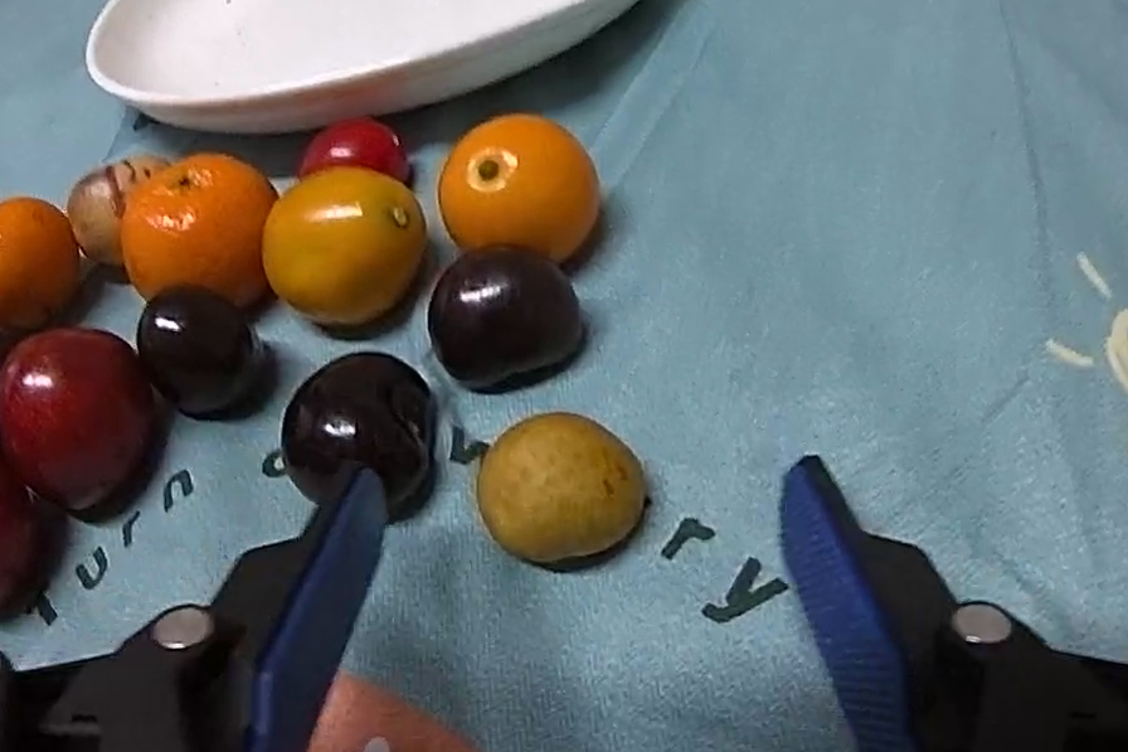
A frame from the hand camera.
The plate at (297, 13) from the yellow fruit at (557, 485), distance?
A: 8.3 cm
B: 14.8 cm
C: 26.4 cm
C
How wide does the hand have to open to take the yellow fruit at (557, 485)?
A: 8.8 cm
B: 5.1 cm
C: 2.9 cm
C
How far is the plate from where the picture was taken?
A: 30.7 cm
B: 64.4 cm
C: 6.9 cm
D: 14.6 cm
A
